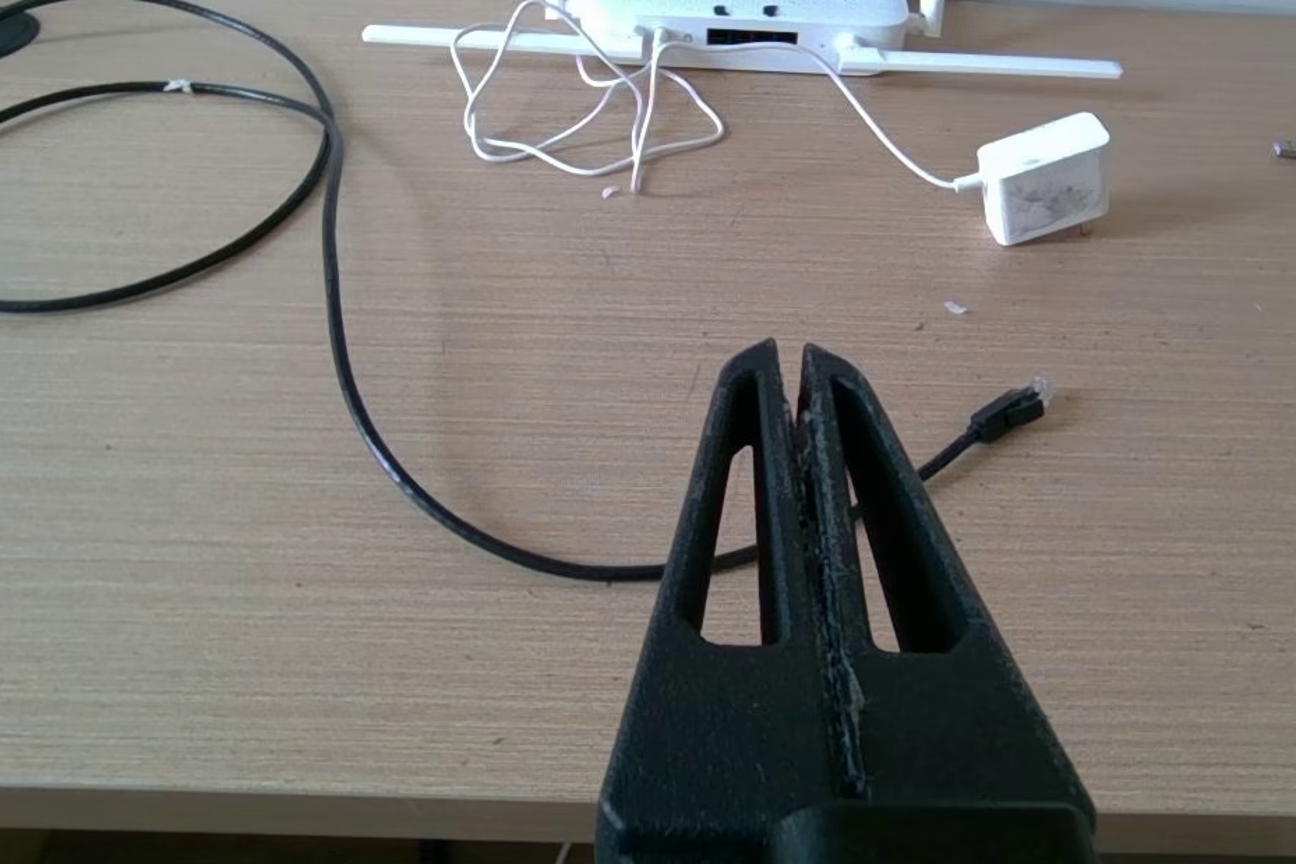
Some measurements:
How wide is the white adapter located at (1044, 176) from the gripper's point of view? 6.0 centimeters
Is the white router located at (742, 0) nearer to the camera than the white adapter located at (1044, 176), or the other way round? the white adapter
